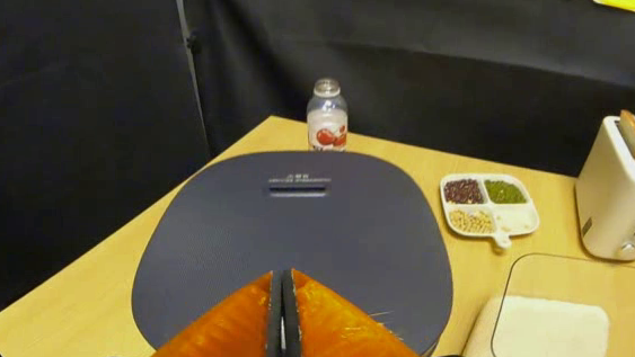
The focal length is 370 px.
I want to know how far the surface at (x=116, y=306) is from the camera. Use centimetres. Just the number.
35.4
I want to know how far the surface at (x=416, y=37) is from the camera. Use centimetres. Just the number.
62.4
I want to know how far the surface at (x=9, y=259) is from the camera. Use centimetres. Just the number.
65.8
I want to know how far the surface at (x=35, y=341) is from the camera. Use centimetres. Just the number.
28.8
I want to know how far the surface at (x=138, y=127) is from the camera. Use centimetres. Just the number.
84.9
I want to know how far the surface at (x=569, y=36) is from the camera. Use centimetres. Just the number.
49.3
